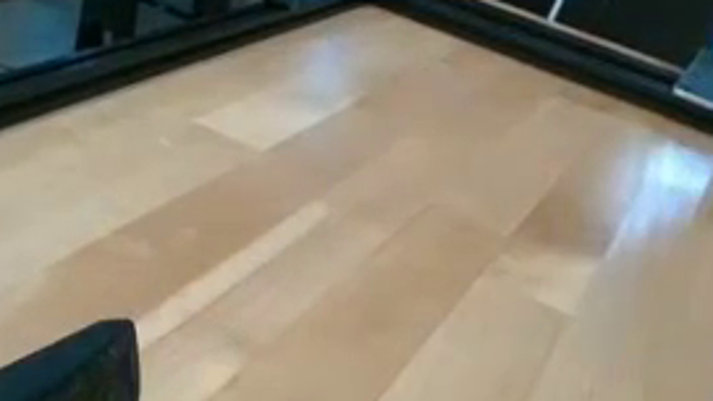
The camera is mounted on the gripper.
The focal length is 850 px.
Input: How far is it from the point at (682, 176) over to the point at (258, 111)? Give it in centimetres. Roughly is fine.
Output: 31
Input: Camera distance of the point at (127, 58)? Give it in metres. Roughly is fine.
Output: 0.54
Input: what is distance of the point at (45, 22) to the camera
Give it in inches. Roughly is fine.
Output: 100
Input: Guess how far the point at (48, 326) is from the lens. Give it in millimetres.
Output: 327
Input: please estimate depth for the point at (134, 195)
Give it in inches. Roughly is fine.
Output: 17
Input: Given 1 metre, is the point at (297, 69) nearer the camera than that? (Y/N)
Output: Y
